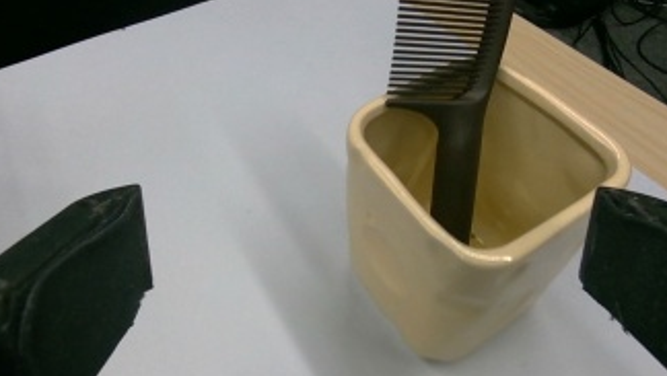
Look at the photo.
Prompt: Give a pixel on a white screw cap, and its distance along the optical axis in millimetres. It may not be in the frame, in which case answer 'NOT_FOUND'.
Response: NOT_FOUND

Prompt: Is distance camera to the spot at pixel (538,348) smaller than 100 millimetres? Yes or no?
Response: no

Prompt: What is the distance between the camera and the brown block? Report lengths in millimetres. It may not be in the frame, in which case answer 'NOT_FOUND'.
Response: NOT_FOUND

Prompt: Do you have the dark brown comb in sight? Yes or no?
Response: yes

